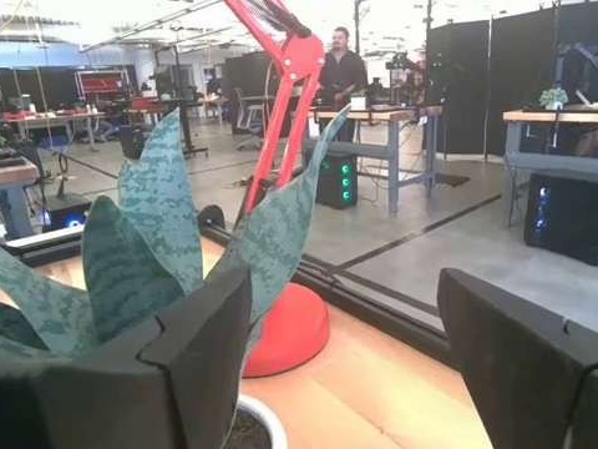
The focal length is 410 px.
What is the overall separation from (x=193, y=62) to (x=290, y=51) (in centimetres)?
485.5

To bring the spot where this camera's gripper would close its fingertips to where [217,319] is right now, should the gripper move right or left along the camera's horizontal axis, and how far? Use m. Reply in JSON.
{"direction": "left", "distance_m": 0.029}

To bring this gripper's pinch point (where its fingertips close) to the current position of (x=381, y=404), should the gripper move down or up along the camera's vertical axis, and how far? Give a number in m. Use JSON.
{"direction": "down", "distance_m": 0.128}

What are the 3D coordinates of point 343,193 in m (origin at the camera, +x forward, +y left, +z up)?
(3.550, -0.392, 0.268)

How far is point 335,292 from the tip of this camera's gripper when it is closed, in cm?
37.2

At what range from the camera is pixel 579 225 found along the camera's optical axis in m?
2.316

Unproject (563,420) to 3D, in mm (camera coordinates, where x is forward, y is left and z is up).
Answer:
(61, -41, -30)

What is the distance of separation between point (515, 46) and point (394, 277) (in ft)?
8.992

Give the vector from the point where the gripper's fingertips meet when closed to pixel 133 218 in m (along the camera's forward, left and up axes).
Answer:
(0.091, 0.094, 0.021)

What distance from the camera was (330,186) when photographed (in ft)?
11.847

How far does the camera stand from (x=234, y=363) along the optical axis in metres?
0.092

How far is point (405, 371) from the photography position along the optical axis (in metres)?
0.362

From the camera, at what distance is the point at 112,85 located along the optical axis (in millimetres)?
4571

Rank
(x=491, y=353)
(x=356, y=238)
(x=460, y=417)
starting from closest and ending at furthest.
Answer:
(x=491, y=353), (x=460, y=417), (x=356, y=238)

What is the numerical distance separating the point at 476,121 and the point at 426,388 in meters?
4.264

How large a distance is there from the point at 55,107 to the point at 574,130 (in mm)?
4858

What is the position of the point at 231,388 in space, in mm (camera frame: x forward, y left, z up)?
(91, 15, -37)

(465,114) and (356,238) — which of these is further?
(465,114)

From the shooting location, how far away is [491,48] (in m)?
3.816

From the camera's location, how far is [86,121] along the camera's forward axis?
14.908 feet

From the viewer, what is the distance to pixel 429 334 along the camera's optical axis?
384mm

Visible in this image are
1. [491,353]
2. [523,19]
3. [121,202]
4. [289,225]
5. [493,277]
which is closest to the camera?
[491,353]

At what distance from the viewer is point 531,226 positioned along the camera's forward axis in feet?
8.516

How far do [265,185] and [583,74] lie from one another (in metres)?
3.384

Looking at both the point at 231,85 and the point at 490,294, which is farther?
the point at 231,85

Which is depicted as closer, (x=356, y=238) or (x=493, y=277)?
(x=493, y=277)

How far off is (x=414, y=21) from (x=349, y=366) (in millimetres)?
4466
